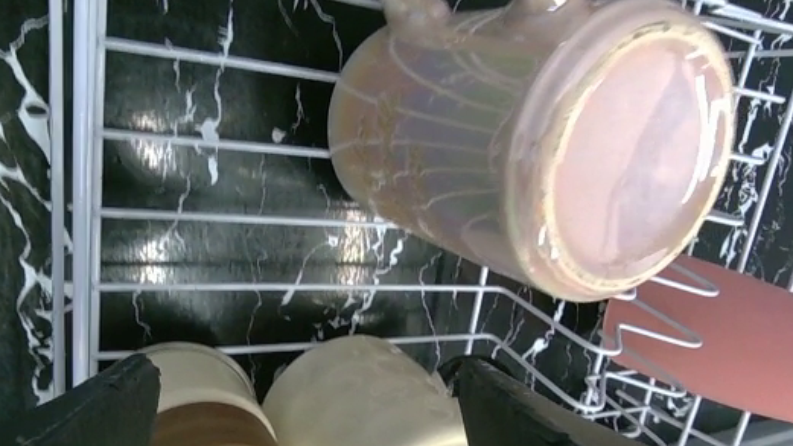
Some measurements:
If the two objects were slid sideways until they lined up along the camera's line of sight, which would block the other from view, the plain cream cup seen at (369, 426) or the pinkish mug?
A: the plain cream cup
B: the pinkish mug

B: the pinkish mug

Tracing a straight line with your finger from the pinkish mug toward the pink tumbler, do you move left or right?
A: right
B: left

A: right

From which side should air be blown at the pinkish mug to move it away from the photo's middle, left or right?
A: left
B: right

A: left

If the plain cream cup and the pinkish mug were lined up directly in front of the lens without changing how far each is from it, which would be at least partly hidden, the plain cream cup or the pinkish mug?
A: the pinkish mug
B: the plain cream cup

B: the plain cream cup

